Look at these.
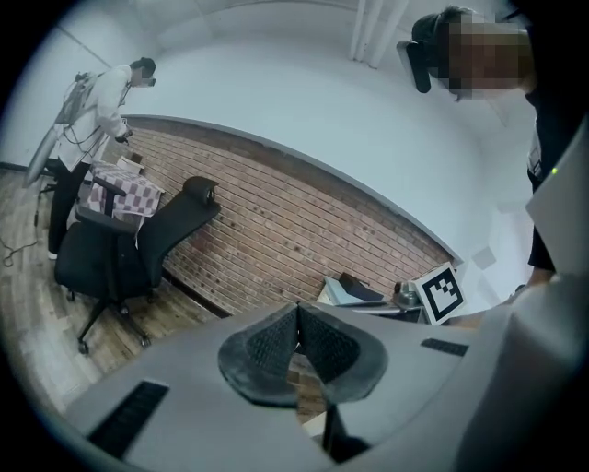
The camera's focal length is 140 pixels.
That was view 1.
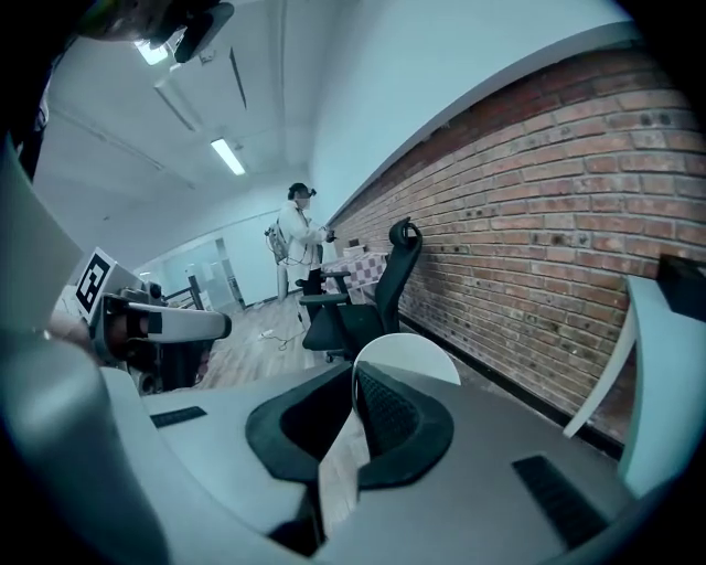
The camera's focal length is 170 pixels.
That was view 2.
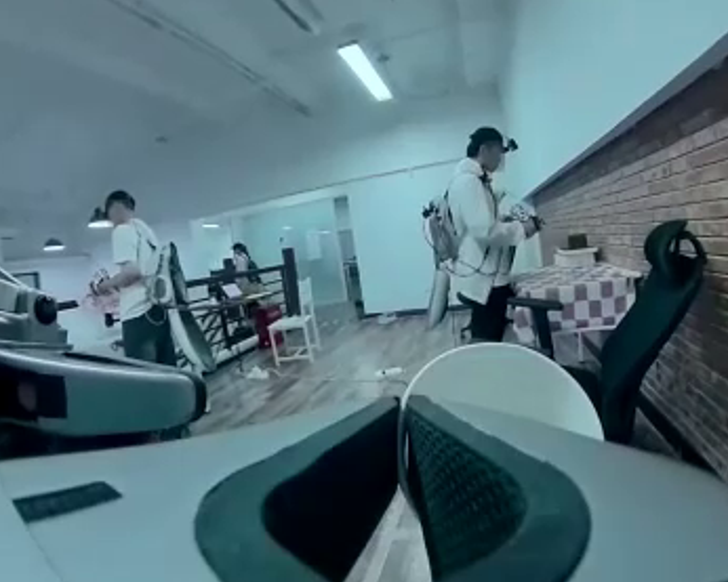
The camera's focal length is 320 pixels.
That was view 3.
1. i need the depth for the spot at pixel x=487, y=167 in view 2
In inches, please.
I'd say 20.3 inches.
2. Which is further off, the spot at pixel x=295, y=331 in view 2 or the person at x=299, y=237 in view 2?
The farther one is the spot at pixel x=295, y=331 in view 2.
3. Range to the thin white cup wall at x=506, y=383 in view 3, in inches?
It's 4.8 inches away.
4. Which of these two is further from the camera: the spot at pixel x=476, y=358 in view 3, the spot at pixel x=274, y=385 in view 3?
That's the spot at pixel x=274, y=385 in view 3.
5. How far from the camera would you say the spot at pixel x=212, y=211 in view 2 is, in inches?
Approximately 121.2 inches.
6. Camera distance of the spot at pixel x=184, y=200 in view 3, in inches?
Roughly 199.3 inches.
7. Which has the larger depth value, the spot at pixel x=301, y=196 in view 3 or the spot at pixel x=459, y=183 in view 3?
The spot at pixel x=301, y=196 in view 3.
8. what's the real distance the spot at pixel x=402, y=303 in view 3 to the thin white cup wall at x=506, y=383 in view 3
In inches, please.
Around 177.7 inches.
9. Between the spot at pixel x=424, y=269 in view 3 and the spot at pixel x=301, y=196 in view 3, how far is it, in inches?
That's roughly 87.4 inches.
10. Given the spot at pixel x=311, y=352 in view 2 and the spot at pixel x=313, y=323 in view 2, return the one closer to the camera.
It's the spot at pixel x=313, y=323 in view 2.
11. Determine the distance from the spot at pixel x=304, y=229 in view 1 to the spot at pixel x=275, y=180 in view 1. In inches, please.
~16.2 inches
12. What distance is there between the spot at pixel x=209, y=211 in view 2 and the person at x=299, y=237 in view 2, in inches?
It comes to 144.7 inches.
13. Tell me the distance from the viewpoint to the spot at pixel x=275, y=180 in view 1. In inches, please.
Its depth is about 38.1 inches.
